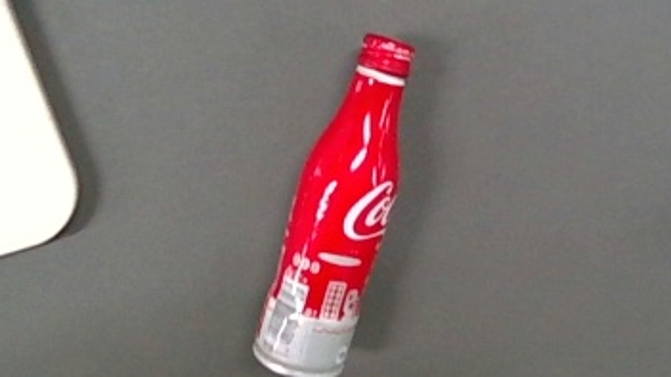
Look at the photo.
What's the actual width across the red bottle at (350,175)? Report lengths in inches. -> 1.9 in.
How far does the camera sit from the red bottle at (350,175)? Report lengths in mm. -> 370 mm.
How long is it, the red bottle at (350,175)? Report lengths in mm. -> 181 mm.
